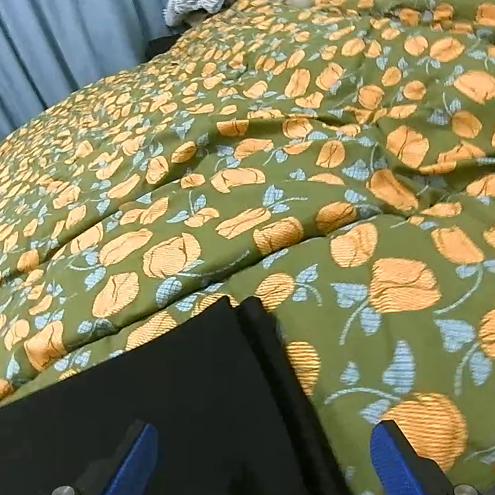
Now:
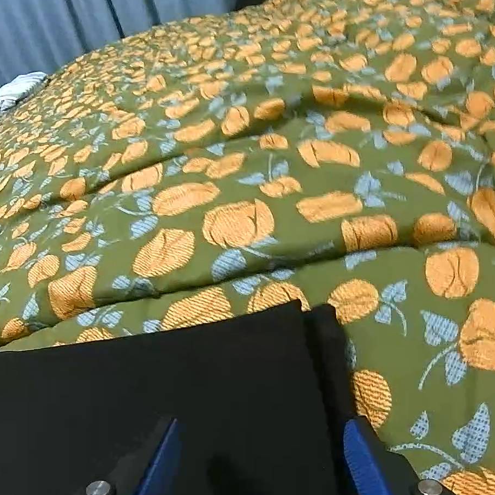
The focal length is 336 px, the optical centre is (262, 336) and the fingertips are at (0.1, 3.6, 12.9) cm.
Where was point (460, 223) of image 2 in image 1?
[358, 204]
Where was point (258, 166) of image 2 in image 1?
[181, 205]
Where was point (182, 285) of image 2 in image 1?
[135, 317]
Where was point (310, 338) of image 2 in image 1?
[244, 326]
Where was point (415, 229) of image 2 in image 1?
[318, 220]
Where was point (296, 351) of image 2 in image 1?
[234, 338]
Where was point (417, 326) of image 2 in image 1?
[330, 296]
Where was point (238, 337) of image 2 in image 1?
[184, 340]
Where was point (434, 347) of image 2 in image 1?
[348, 309]
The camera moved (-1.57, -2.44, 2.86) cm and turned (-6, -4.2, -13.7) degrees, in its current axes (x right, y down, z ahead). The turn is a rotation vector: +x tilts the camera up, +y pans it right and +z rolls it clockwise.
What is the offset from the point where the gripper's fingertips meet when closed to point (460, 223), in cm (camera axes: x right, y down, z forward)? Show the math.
Same point in image 1: (358, 204)
Lens distortion: too large to triangulate
Estimated depth ≈ 17.0 cm
Right of the camera ≈ 12.0 cm
Down from the camera ≈ -6.9 cm
Offset = (right, down, depth) − fingertips = (12.0, -6.9, 17.0) − (0.1, 3.6, 12.9) = (11.9, -10.5, 4.1) cm
Between the fingers? no
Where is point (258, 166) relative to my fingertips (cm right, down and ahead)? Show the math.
Same point in image 1: (181, 205)
Lens distortion: too large to triangulate
Estimated depth ≈ 23.6 cm
Right of the camera ≈ -0.3 cm
Down from the camera ≈ -13.1 cm
Offset = (right, down, depth) − fingertips = (-0.3, -13.1, 23.6) − (0.1, 3.6, 12.9) = (-0.4, -16.7, 10.7) cm
Between the fingers? no
